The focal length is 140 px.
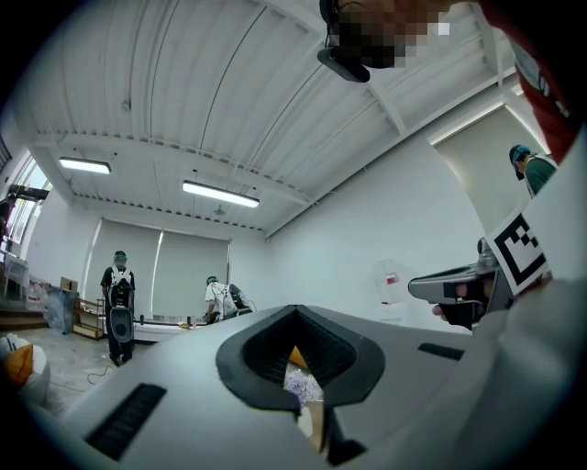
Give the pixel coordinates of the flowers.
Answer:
(298,386)

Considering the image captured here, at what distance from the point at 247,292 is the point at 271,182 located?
2.619 meters

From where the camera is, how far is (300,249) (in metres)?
2.819

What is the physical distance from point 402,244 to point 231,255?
11.178 ft

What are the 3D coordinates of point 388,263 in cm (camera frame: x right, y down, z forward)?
(96.5, 27.2, 126.8)

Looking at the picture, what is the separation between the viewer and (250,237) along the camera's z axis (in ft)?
12.105

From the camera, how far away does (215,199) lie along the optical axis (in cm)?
243.9

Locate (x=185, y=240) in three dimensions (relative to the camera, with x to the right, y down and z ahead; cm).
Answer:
(-256.2, 7.5, 275.1)

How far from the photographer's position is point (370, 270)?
5.335 feet

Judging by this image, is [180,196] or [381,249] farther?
[180,196]

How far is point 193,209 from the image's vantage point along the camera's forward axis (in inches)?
102.27

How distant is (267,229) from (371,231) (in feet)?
9.249

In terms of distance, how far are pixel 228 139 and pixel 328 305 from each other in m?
2.737

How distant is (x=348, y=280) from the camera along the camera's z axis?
6.072ft

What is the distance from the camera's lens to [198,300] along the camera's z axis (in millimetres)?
2561

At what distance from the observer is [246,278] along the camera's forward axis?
3.303 meters

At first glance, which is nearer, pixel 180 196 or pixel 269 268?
pixel 180 196

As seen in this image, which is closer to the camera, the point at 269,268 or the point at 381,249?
the point at 381,249
